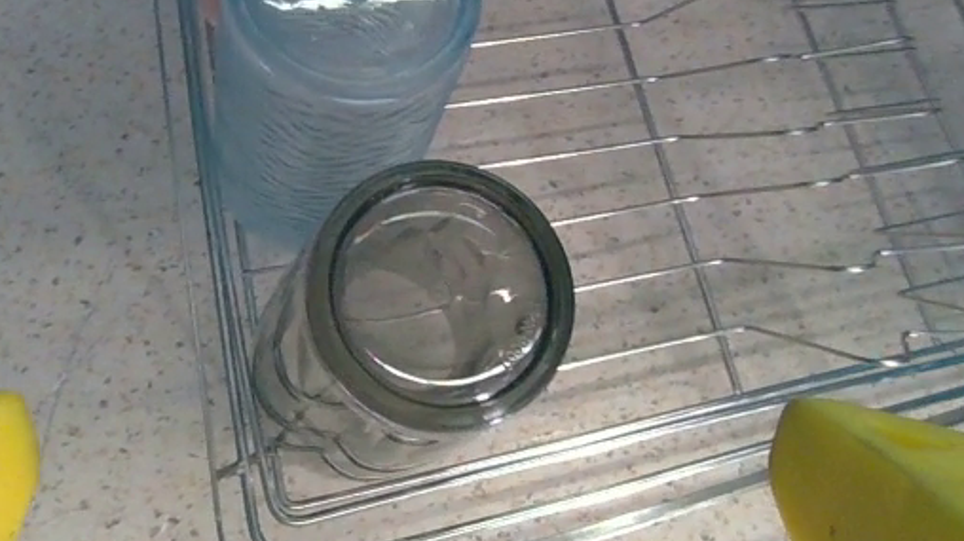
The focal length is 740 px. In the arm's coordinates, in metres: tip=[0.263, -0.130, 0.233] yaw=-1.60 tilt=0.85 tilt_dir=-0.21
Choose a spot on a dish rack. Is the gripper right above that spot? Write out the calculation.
Dish rack: at (733, 76)
Where the gripper would land: (288, 441)
Error right in the image ≈ 0.227 m
Error up in the image ≈ 0.187 m
Image right, in the arm's axes = (cos(yaw), sin(yaw)) = (cos(-1.60), sin(-1.60)) = (-0.029, -1.000)
Image up, in the arm's axes = (-sin(yaw), cos(yaw)) = (1.000, -0.029)
Move = error right * image right + error up * image up = 0.227 * (-0.029, -1.000) + 0.187 * (1.000, -0.029) = (0.180, -0.232) m
Target = tip + move = (0.263, -0.130) + (0.180, -0.232) = (0.443, -0.362) m
Distance to move = sqrt(0.180^2 + (-0.232)^2) = 0.294 m
Lined up (within 0.02 m)? 0.294 >= 0.02, so no
